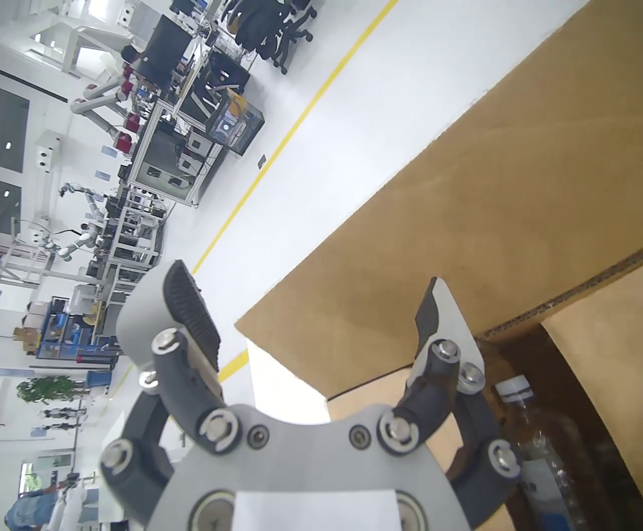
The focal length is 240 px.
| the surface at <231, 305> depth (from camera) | 2.0 m |
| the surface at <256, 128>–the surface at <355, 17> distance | 1.3 m |
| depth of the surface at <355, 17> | 1.7 m |
